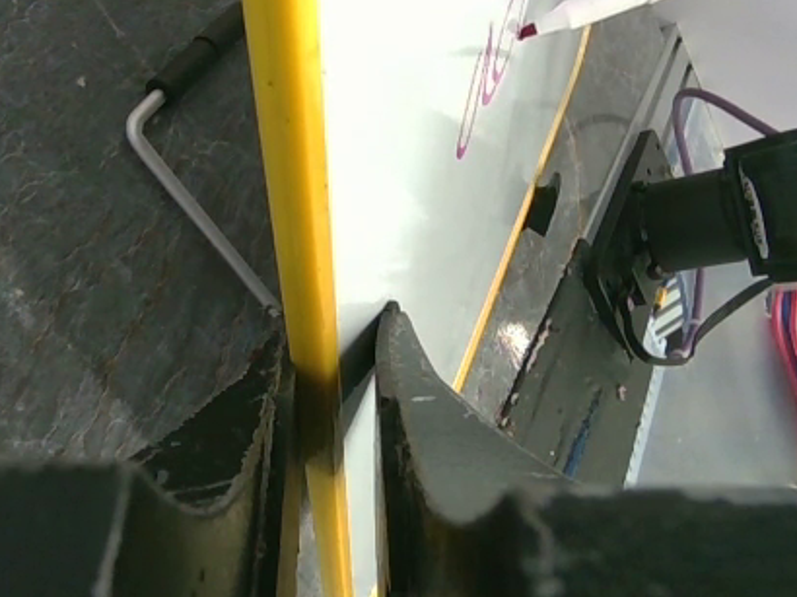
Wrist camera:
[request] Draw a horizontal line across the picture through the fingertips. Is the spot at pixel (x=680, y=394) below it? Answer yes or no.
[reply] yes
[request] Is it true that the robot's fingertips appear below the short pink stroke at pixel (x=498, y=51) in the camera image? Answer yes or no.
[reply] yes
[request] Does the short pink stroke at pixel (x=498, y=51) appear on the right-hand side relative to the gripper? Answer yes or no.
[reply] yes
